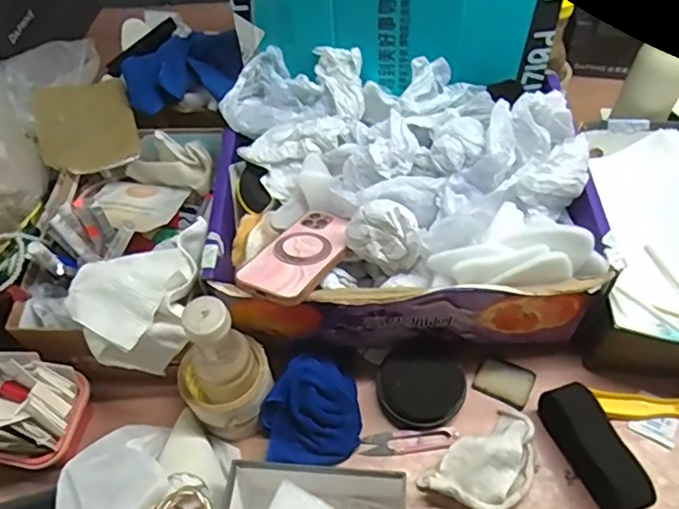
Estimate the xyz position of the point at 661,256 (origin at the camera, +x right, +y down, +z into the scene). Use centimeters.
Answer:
(38.1, 0.2, 69.3)

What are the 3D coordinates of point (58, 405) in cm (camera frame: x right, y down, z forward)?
(-27.4, 14.7, 57.2)

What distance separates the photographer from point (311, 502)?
516 mm

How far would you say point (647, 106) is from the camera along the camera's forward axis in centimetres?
74.8

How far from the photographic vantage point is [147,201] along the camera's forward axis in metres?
0.739

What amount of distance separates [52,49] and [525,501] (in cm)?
84.6

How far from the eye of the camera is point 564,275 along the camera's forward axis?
55.5cm

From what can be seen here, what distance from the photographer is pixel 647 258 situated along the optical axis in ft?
2.277

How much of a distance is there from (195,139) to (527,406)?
1.673ft

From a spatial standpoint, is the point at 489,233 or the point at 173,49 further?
the point at 173,49

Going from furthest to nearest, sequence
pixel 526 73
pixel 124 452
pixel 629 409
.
pixel 526 73
pixel 629 409
pixel 124 452

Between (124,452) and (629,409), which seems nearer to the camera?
(124,452)

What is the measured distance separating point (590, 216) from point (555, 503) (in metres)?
0.288

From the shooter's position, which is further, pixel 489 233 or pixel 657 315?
pixel 657 315

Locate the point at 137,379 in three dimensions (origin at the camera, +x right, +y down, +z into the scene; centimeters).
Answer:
(-22.3, 13.9, 64.8)

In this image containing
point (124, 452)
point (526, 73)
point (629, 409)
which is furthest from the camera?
point (526, 73)

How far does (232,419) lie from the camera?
58.3 cm

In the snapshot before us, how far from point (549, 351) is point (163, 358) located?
1.380 feet

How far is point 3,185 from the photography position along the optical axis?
2.118ft

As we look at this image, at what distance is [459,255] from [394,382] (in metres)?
0.177

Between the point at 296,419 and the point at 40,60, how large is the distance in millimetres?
616

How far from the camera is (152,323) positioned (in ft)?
1.867

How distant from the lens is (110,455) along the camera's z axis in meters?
0.552
